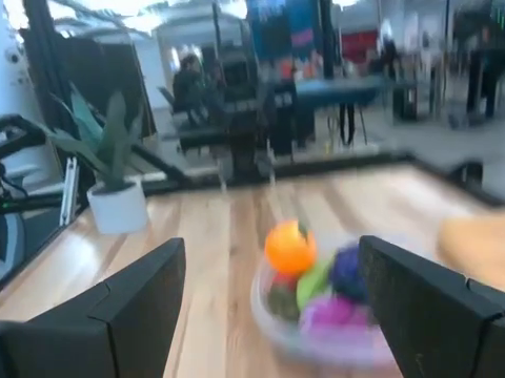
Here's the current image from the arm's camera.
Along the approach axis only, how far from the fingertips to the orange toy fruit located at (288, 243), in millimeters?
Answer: 210 mm
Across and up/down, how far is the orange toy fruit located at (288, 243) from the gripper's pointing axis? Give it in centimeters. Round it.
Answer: 4 cm right and 11 cm down
